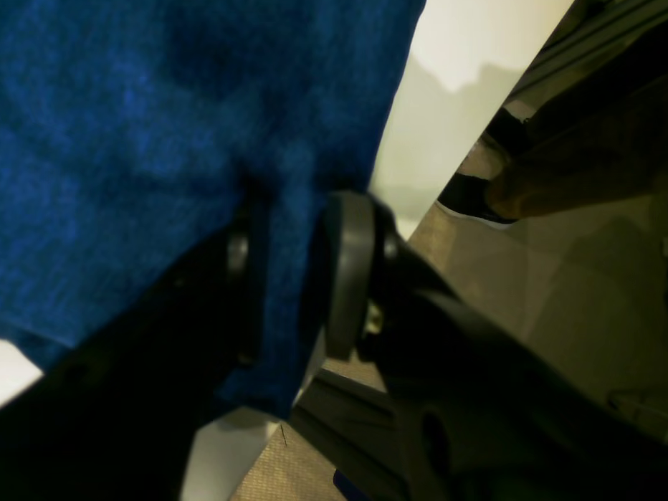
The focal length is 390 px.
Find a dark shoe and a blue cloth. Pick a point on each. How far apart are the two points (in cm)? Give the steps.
Dark shoe: pixel (462, 198), depth: about 113.9 cm
Blue cloth: pixel (77, 112), depth: about 11.7 cm
Difference in the image plane: about 52.1 cm
Depth difference = 113.9 - 11.7 = 102.2 cm
Total distance = sqrt(difference in the image plane^2 + depth difference^2) = sqrt(52.1^2 + 102.2^2) = 114.7 cm
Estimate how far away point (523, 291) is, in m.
1.225
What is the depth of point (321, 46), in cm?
14.4
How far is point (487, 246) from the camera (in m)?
1.190
